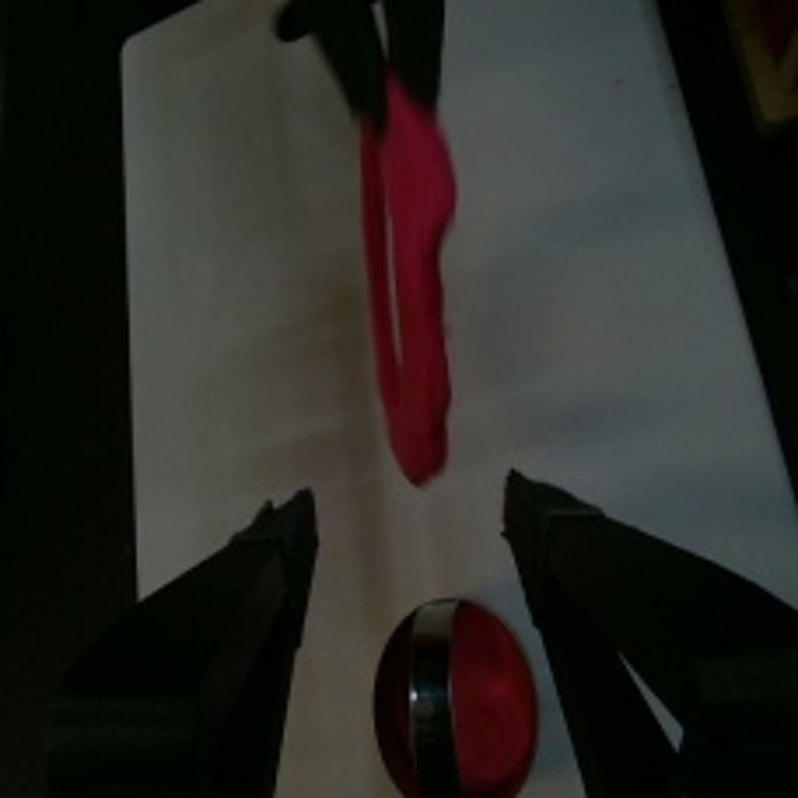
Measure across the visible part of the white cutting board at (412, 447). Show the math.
Actual size ~ 25.4 cm
Endpoints: (138, 456), (771, 436)
Apparent size = sqrt((771 - 138)**2 + (456 - 436)**2) = 633 px
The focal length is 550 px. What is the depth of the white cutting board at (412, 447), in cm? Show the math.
Depth = focal length * actual size / apparent size = 550 * 25.4 / 633 = 22.1 cm
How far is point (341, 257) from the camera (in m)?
0.24
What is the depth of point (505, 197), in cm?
22.6
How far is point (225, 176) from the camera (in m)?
0.27
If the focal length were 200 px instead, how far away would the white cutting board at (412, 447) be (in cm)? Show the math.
Depth = focal length * actual size / apparent size = 200 * 25.4 / 633 = 8.0 cm
